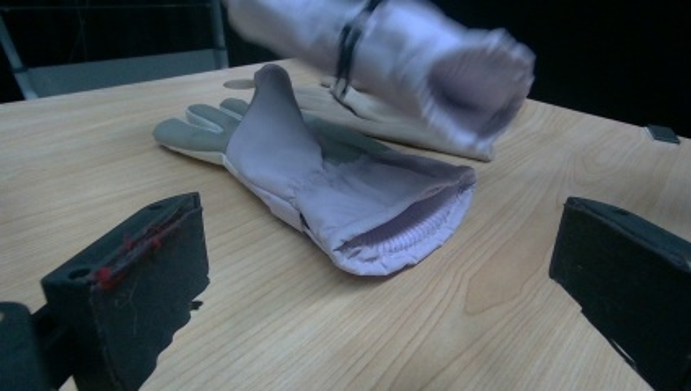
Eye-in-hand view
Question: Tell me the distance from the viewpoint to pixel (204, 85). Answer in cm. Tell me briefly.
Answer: 45.3 cm or so.

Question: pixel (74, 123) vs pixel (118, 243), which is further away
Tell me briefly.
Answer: My answer is pixel (74, 123).

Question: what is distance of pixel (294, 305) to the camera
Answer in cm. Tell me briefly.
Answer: About 16.3 cm from the camera.

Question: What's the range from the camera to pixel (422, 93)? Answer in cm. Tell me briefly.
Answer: Roughly 17.4 cm from the viewpoint.

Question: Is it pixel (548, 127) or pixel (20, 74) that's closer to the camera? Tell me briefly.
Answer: It looks like pixel (548, 127) is nearer.

